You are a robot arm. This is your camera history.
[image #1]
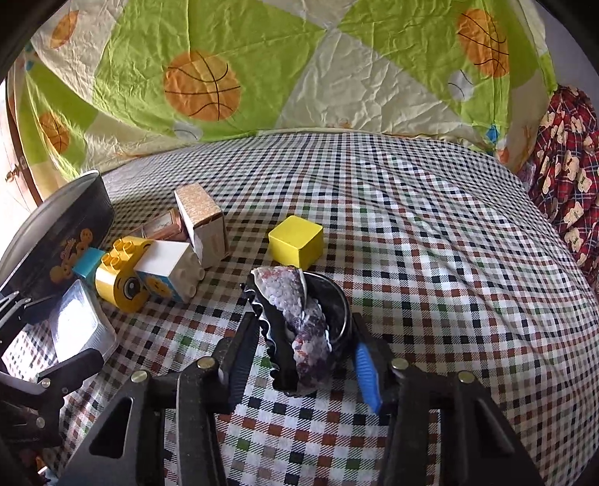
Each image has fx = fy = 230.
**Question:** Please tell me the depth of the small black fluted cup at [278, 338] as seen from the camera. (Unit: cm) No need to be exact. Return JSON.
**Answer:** {"result_cm": 10}

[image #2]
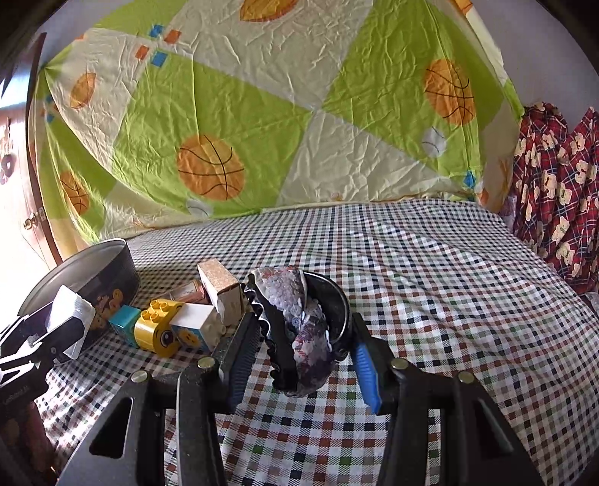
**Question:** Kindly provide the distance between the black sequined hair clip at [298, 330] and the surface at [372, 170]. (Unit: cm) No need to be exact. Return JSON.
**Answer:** {"result_cm": 43}

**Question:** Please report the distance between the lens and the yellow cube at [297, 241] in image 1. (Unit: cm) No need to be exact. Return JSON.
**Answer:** {"result_cm": 16}

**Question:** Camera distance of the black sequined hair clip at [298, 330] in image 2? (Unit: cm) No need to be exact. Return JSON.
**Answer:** {"result_cm": 10}

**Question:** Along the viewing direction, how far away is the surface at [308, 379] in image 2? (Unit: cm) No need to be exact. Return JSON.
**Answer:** {"result_cm": 9}

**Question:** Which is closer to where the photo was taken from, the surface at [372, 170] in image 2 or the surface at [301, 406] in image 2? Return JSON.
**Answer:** {"result": "surface at [301, 406] in image 2"}

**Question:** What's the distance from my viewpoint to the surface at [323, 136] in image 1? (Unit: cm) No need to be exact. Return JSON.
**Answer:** {"result_cm": 40}

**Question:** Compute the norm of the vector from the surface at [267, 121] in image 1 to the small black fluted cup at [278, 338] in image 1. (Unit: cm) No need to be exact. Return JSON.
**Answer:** {"result_cm": 41}

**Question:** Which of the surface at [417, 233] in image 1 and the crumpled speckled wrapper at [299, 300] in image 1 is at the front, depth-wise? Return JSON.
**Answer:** {"result": "crumpled speckled wrapper at [299, 300] in image 1"}

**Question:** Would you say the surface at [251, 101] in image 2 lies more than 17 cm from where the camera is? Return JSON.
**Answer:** {"result": true}

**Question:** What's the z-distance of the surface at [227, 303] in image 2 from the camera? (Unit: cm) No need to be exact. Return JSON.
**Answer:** {"result_cm": 21}

